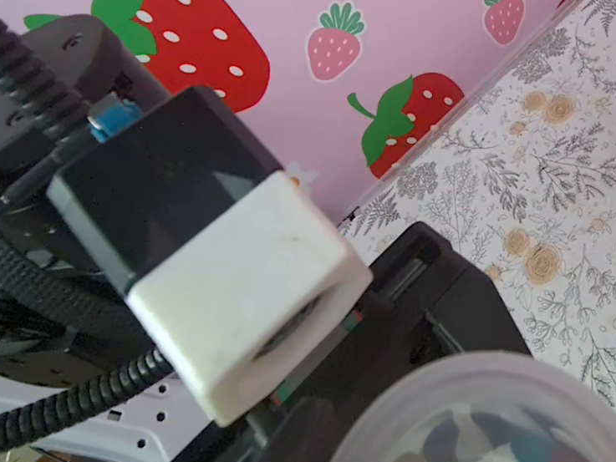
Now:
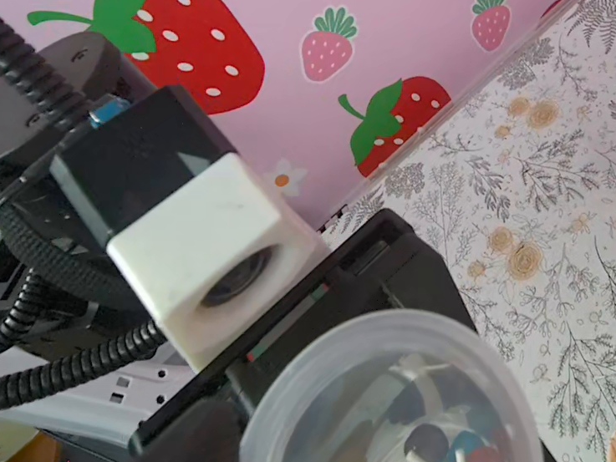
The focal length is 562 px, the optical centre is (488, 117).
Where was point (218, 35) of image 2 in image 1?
[221, 35]
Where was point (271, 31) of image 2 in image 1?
[275, 29]
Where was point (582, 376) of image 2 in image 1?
[606, 388]
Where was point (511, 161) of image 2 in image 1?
[527, 158]
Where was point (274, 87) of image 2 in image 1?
[280, 87]
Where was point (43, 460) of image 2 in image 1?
out of view
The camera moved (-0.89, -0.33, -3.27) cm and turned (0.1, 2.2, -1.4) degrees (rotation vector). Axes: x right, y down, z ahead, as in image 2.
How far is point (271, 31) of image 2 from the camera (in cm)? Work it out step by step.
In image 1: (275, 29)
Lens distortion: small
Corrected for the turn = (275, 29) rotated by (-0.1, -2.2, 1.4) degrees = (252, 23)
Shift in x = 252 − 271 = -19 px
Pixels from centre = 252 − 488 = -236 px
Depth = (focal length × move right − pixels from centre × move ahead) / shift = (562 × (-0.89) − (-236) × (-3.27)) / (-19) = (-500.18 − 771.72) / (-19) = -1271.9 / (-19) = 66.9 cm
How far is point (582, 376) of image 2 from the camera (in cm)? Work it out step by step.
In image 1: (606, 388)
Lens distortion: small, but non-square pixels can throw off triangulation
Depth ≈ 49.7 cm
